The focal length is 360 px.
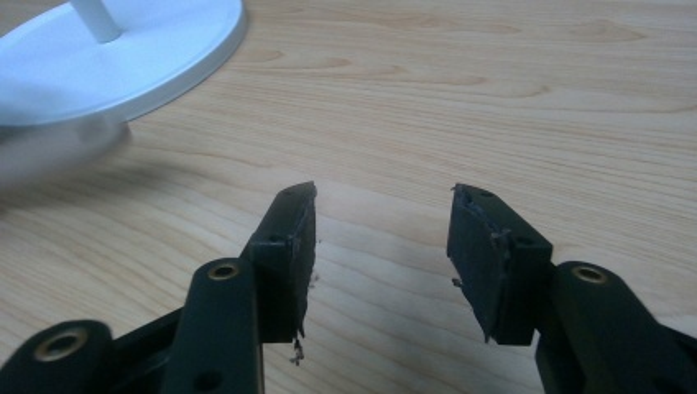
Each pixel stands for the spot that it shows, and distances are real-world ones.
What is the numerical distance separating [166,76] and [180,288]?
145 mm

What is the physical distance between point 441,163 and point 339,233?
5.9 cm

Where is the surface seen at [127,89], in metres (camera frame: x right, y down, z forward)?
(-0.137, -0.068, 0.221)

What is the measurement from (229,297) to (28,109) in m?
0.250

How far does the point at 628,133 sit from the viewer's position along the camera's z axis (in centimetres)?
16.3

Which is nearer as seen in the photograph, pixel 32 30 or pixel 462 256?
pixel 462 256

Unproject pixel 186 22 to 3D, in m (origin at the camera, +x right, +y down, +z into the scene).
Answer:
(-0.122, -0.134, 0.270)

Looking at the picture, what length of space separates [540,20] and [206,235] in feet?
0.784

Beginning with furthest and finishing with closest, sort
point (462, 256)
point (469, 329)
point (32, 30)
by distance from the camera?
point (32, 30) > point (469, 329) > point (462, 256)

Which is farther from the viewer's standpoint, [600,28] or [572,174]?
[600,28]

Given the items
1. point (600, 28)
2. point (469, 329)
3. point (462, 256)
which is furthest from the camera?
point (600, 28)

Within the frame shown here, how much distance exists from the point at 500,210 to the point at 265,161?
0.411 ft

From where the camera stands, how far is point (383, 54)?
227 millimetres

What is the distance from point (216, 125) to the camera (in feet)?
0.669

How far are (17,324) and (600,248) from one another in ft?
0.752

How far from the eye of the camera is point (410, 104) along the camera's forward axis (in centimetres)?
19.4

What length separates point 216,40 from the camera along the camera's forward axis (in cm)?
24.3

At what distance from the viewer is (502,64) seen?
20.5 cm

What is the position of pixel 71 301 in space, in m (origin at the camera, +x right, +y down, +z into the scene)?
(-0.113, 0.043, 0.146)

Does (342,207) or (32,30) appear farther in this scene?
(32,30)

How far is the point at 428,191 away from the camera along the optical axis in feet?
0.516

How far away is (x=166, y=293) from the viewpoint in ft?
0.468

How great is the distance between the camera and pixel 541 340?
7.2 centimetres
